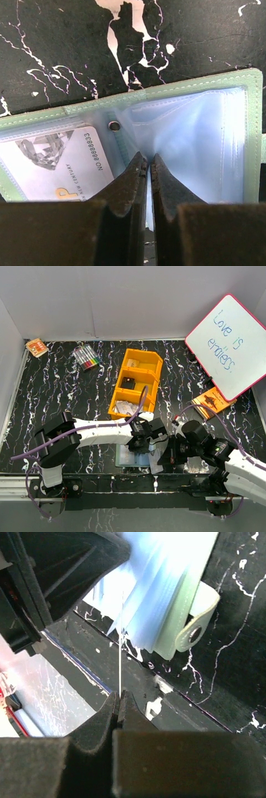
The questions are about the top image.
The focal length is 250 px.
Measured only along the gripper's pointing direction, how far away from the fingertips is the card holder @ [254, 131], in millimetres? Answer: 6 millimetres
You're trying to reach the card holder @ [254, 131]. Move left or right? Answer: right
